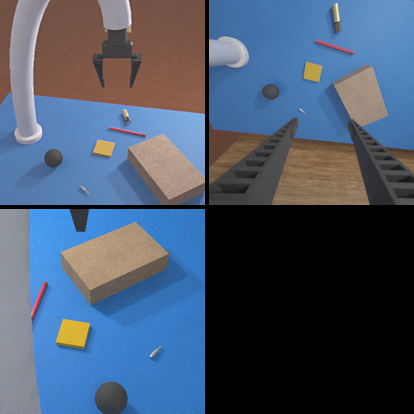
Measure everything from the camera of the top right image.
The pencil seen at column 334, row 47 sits 32 centimetres from the camera.
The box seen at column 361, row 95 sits 34 centimetres from the camera.
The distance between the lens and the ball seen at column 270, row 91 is 36 centimetres.
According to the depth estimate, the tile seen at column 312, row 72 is 36 centimetres from the camera.
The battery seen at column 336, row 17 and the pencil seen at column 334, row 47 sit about 7 centimetres from each other.
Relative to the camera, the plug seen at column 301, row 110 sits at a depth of 44 centimetres.
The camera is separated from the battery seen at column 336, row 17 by 28 centimetres.
